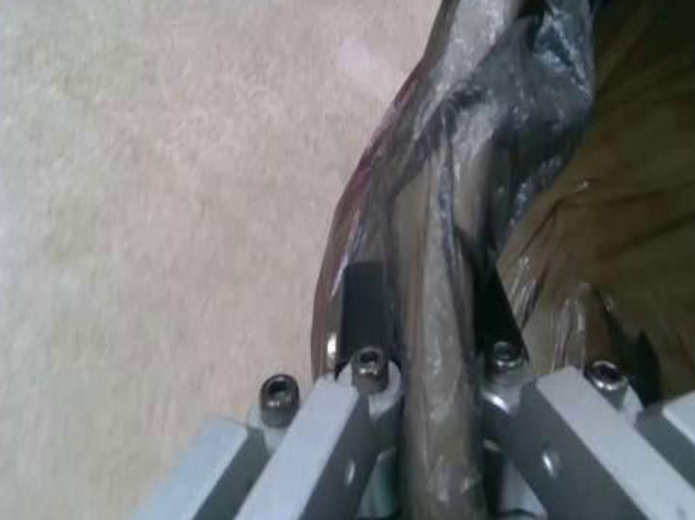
Query: How far is the spot at <164, 69> to the spot at <314, 59>, in centimetres? Leave out the unit.
Result: 15.6
Query: Check if the spot at <314, 59> is closer to camera than the spot at <159, 144>. Answer yes or no.
Result: no
Query: What's the distance to the spot at <210, 299> from the camera position, in centimetres? Leave out the unit.
Result: 40.3
Query: depth of the spot at <136, 412>
Answer in centimetres. Leave out the unit.
Result: 35.4
